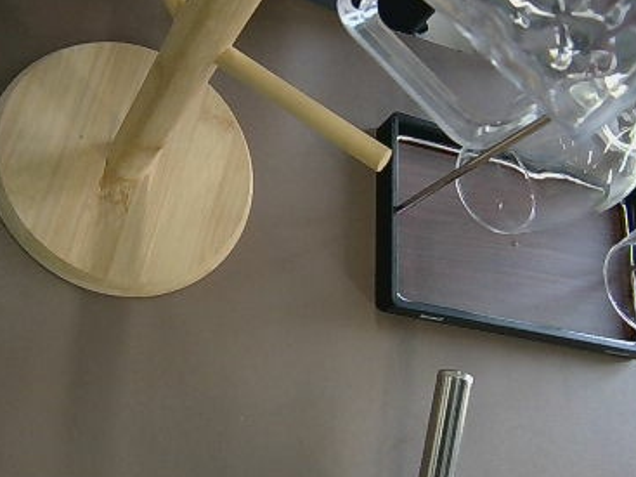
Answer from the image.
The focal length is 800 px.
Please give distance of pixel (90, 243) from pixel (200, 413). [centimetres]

Roughly 10.6 cm in a straight line.

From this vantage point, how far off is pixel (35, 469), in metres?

About 0.370 m from the camera.

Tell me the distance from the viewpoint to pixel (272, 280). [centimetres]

Approximately 46.4 cm.

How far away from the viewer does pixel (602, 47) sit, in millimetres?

I'd estimate 203 mm.

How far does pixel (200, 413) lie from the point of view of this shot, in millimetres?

417 mm, roughly.

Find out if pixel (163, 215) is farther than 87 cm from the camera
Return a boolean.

False

